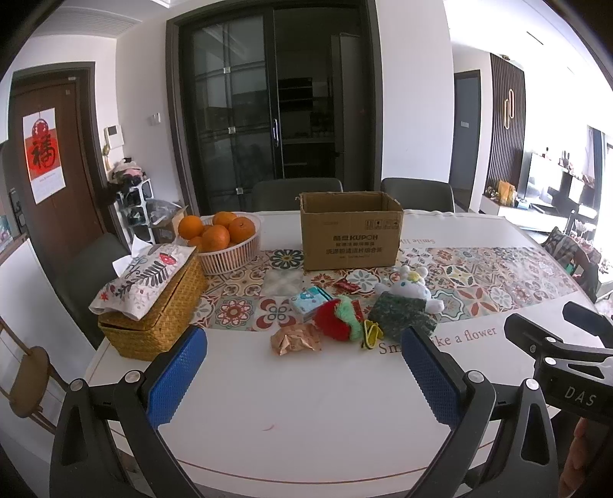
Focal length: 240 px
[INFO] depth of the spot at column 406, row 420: 25.8 cm
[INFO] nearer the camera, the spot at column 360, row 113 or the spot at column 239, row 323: the spot at column 239, row 323
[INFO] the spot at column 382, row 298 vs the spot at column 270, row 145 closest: the spot at column 382, row 298
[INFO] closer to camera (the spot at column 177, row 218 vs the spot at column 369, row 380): the spot at column 369, row 380
